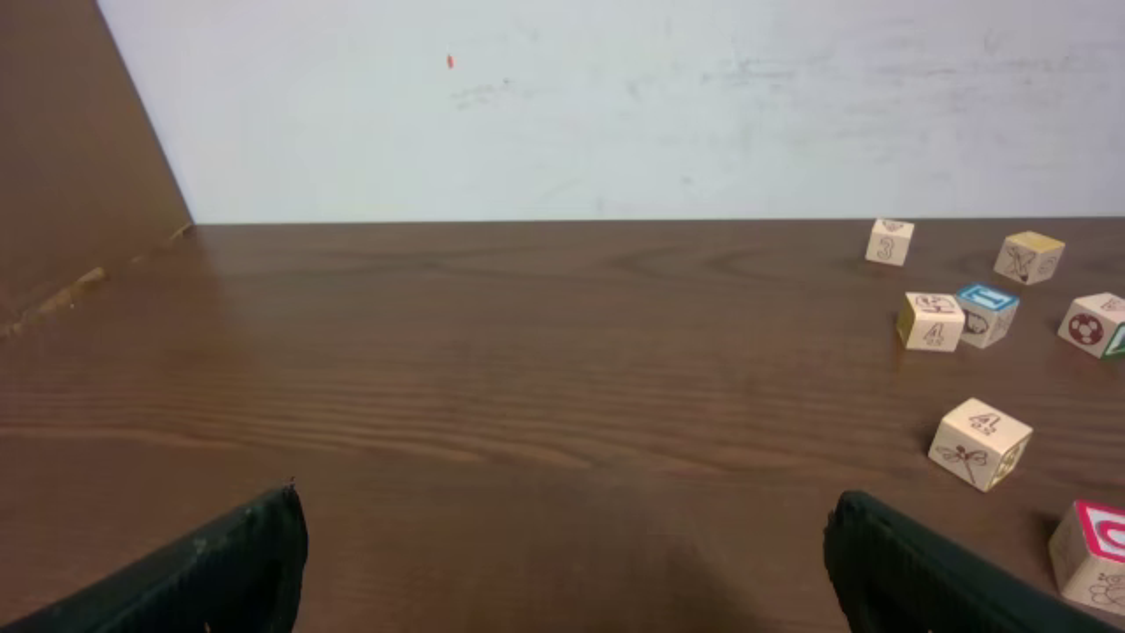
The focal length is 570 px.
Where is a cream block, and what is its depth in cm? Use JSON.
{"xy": [979, 442], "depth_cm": 28.1}
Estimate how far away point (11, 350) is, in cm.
46.8
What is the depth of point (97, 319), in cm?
50.6
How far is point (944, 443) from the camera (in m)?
0.30
